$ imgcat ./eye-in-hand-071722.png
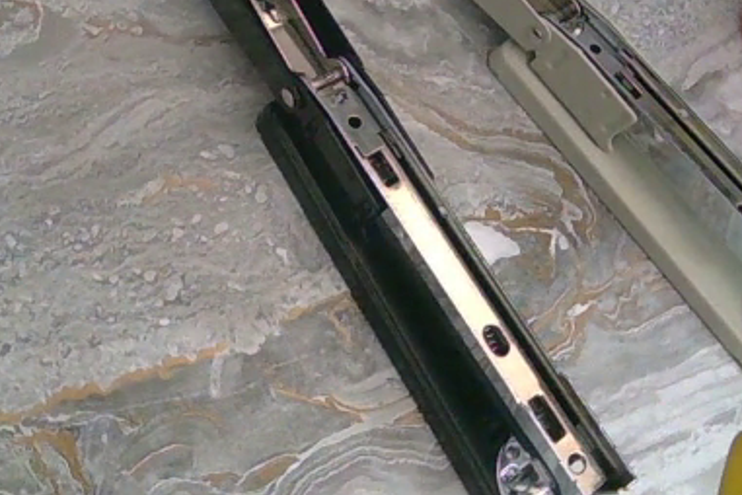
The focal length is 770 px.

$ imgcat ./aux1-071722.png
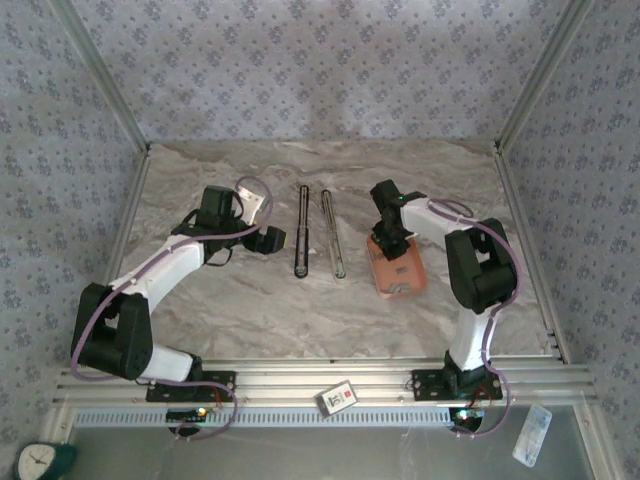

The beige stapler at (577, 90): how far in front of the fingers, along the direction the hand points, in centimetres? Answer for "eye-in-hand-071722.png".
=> 16.9
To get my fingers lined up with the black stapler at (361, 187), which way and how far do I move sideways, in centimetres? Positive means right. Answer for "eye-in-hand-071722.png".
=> +0.5
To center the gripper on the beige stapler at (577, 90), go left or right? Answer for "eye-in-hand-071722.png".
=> right
